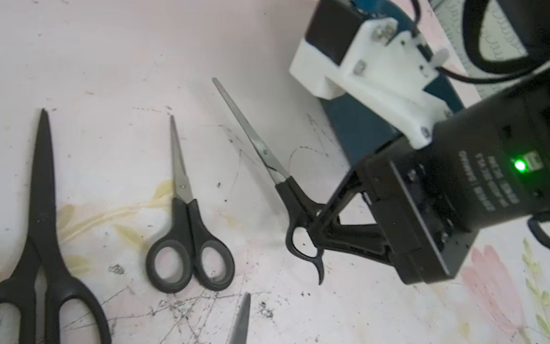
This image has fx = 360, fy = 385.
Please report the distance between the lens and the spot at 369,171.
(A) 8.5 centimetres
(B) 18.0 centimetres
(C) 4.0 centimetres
B
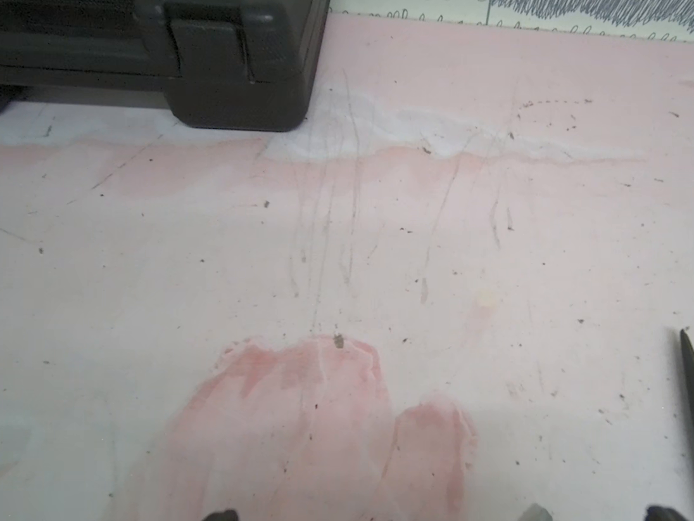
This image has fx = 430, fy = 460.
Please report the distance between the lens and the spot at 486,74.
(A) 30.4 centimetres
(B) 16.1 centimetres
A
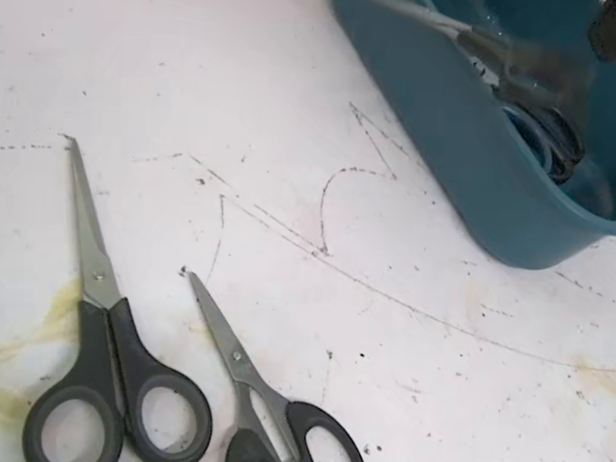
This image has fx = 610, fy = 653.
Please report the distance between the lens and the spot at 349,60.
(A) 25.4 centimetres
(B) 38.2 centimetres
B
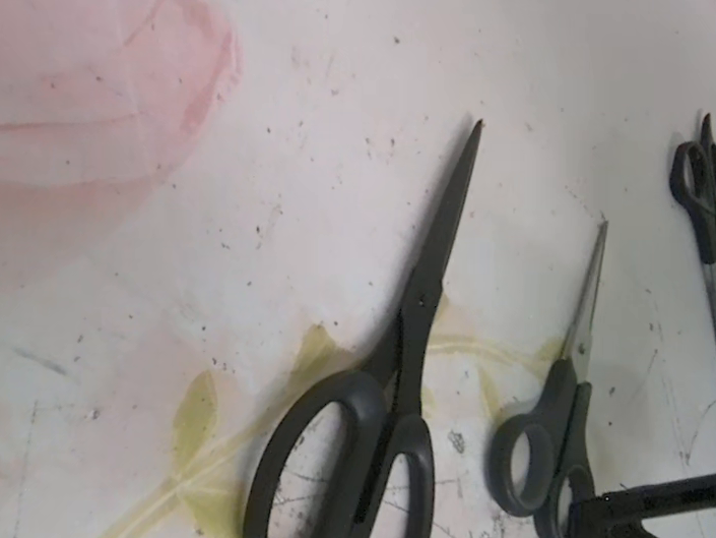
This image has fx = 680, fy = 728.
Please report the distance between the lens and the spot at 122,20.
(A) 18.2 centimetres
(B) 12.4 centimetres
A
